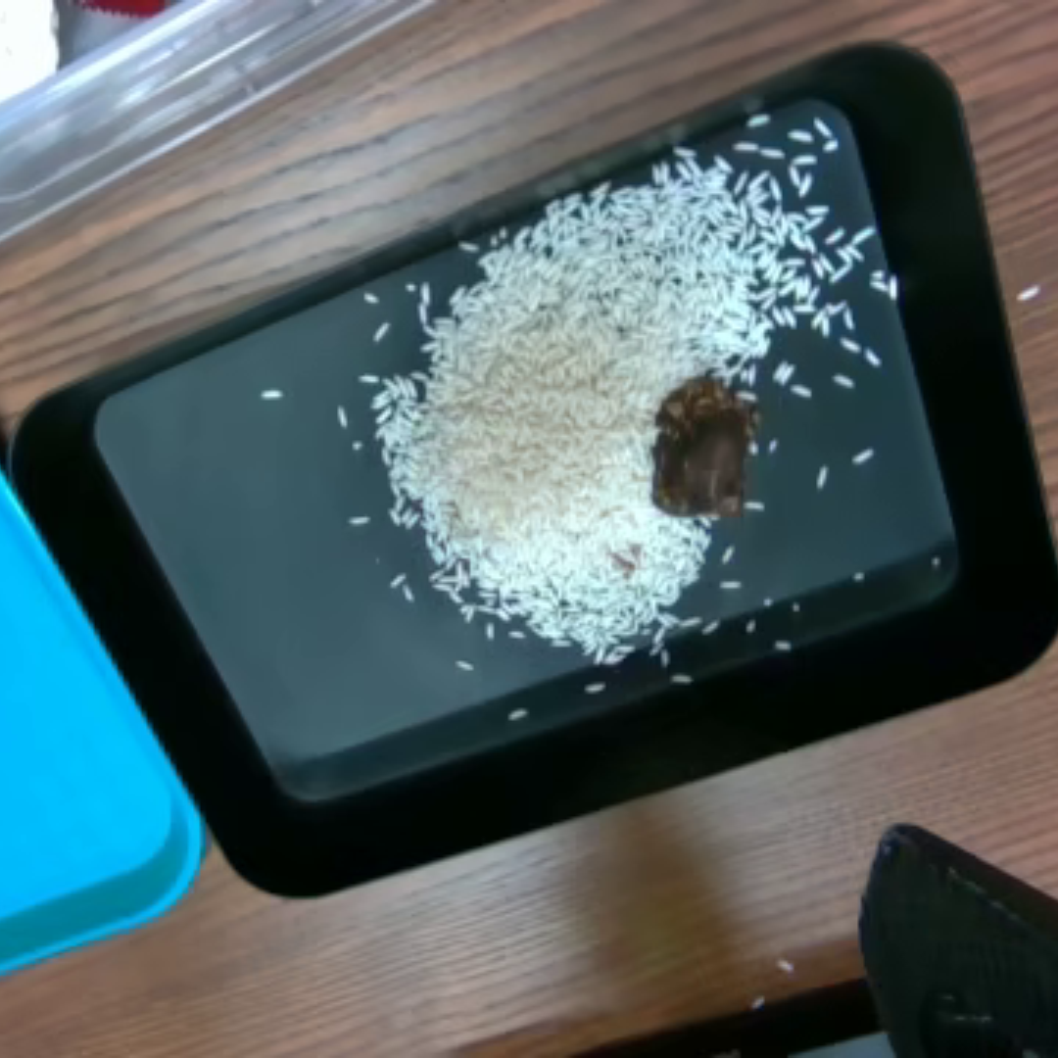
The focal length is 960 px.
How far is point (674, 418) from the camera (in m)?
0.291
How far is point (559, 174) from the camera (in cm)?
27.9
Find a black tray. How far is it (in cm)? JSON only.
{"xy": [362, 765], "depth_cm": 35.1}
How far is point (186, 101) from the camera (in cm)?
27.5
